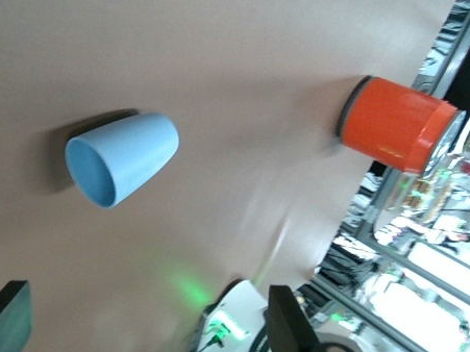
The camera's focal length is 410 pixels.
In a left-right mirrored copy of this photo, which side shows the cup, right or left?

Right

In a vertically flipped version of this photo, is the cup on the right or left?

Left

